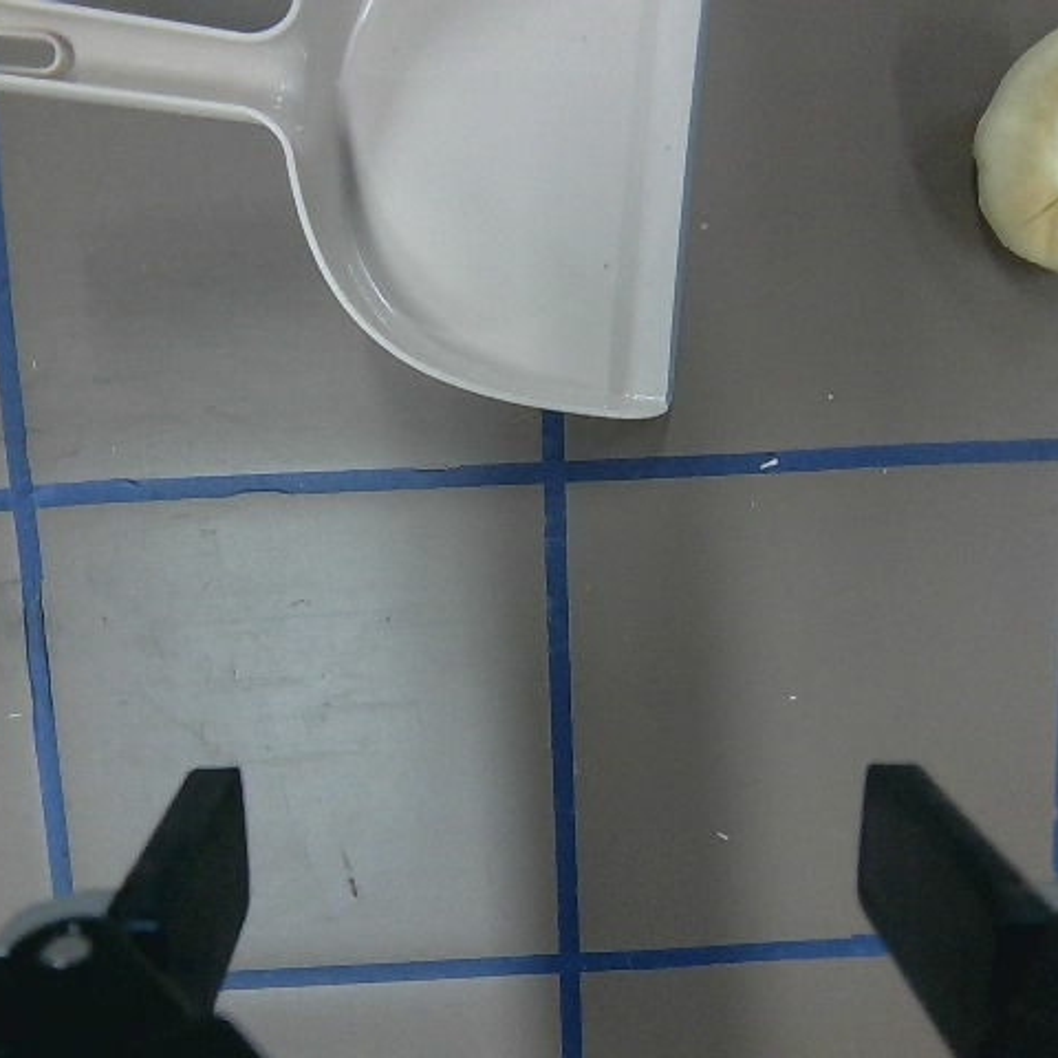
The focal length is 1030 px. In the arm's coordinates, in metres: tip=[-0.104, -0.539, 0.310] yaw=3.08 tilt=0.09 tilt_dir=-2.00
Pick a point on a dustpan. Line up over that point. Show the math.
Dustpan: at (486, 148)
Spot straight below the gripper: (501, 526)
Error right in the image ≈ -0.005 m
Error up in the image ≈ 0.163 m
Image right, in the arm's axes = (cos(yaw), sin(yaw)) = (cos(3.08), sin(3.08)) = (-0.998, 0.062)
Image up, in the arm's axes = (-sin(yaw), cos(yaw)) = (-0.062, -0.998)
Move = error right × image right + error up × image up = -0.005 × (-0.998, 0.062) + 0.163 × (-0.062, -0.998) = (-0.005, -0.163) m
Goal = tip + move = (-0.104, -0.539) + (-0.005, -0.163) = (-0.109, -0.702) m
Length of the move = √((-0.005)² + (-0.163)²) = 0.163 m
Lined up before the move (within 0.02 m)? 0.163 ≥ 0.02, so no
